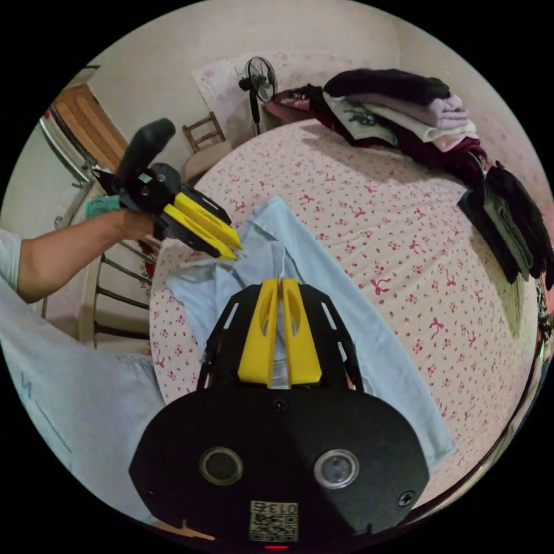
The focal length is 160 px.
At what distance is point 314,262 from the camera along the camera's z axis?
0.216 m

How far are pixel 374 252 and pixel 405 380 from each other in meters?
0.177

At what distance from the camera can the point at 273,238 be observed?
0.233 metres

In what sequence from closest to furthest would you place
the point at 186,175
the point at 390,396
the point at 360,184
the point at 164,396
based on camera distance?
the point at 390,396
the point at 164,396
the point at 360,184
the point at 186,175

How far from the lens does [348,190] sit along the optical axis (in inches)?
10.07

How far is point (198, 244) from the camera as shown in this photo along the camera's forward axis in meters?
0.175

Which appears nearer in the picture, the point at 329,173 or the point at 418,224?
the point at 418,224

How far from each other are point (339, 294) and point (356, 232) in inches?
4.10

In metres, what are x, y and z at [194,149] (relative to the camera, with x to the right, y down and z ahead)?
(-0.752, -1.184, 1.042)

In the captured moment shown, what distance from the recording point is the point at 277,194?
280 millimetres

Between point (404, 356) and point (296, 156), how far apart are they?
449 millimetres

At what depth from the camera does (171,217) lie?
0.152 meters

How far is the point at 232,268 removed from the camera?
8.82 inches

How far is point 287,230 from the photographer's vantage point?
0.237m

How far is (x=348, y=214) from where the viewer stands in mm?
236

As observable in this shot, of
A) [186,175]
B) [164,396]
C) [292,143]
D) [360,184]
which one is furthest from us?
[186,175]

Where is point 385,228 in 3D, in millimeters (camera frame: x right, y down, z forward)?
(170, -83, 215)

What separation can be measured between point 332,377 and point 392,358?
0.156 m

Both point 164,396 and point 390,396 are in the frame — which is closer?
point 390,396

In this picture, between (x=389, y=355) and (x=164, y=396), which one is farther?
(x=164, y=396)

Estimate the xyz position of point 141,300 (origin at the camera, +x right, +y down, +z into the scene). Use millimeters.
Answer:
(-516, 70, 477)

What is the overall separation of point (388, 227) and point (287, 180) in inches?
8.33

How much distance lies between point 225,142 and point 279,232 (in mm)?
1418
